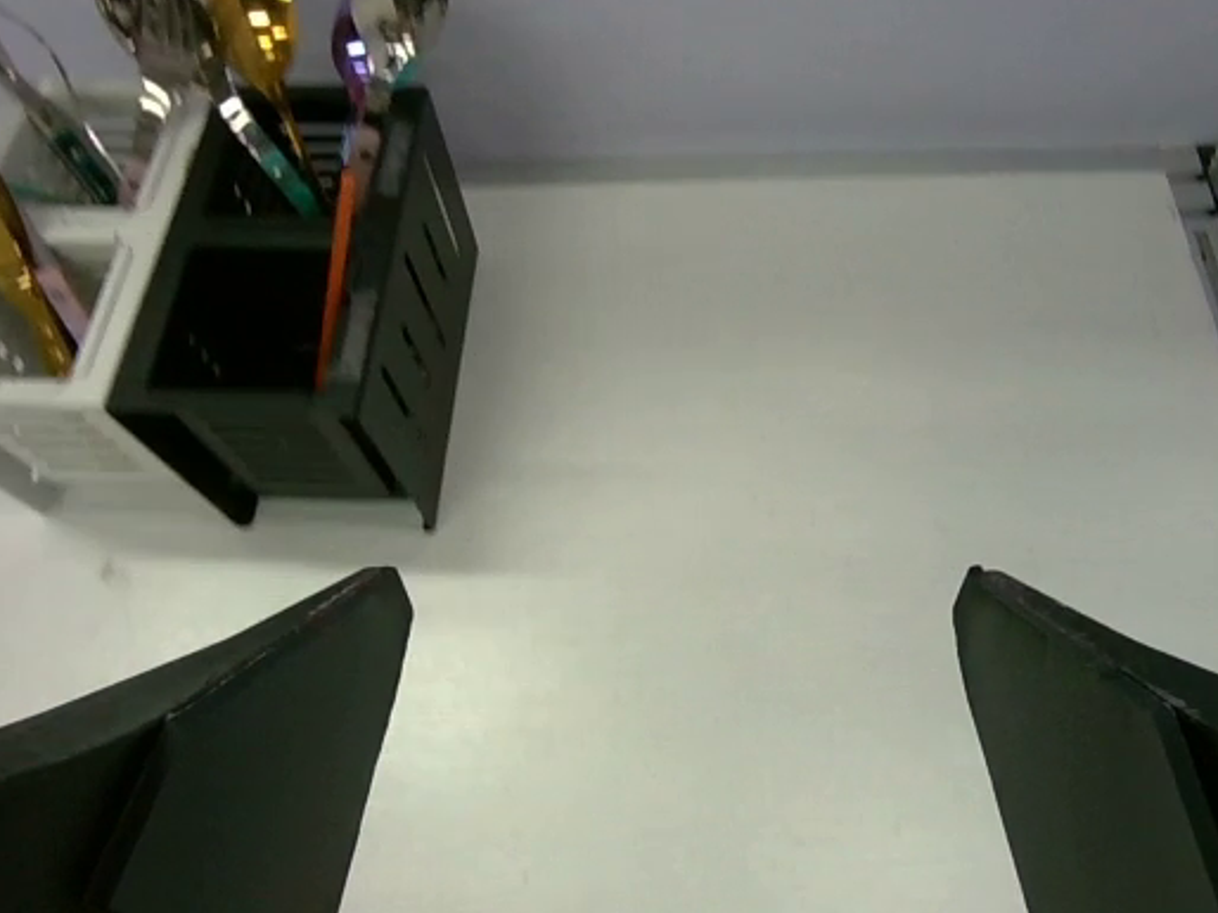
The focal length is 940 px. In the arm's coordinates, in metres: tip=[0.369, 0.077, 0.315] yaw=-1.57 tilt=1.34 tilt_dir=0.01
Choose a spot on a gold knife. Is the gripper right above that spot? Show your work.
Gold knife: at (22, 266)
Spot straight below the gripper: (694, 822)
Error right in the image ~ -0.302 m
Error up in the image ~ 0.219 m
Image right, in the arm's axes = (cos(yaw), sin(yaw)) = (cos(-1.57), sin(-1.57)) = (0.001, -1.000)
Image up, in the arm's axes = (-sin(yaw), cos(yaw)) = (1.000, 0.001)
Move = error right * image right + error up * image up = -0.302 * (0.001, -1.000) + 0.219 * (1.000, 0.001) = (0.219, 0.302) m
Target = tip + move = (0.369, 0.077) + (0.219, 0.302) = (0.588, 0.379) m
Length of the move = sqrt(0.219**2 + 0.302**2) = 0.373 m
Lined up (within 0.02 m)? 0.373 >= 0.02, so no
